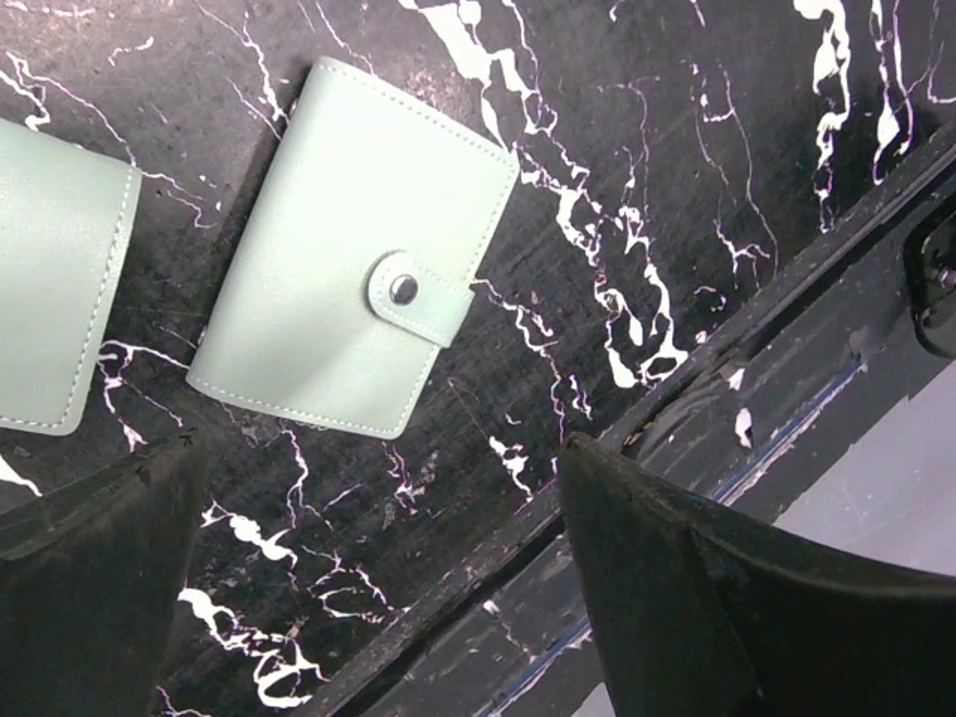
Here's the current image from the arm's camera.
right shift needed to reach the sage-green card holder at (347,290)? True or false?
false
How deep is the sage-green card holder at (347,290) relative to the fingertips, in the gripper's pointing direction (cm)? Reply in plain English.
Estimated 6.3 cm.
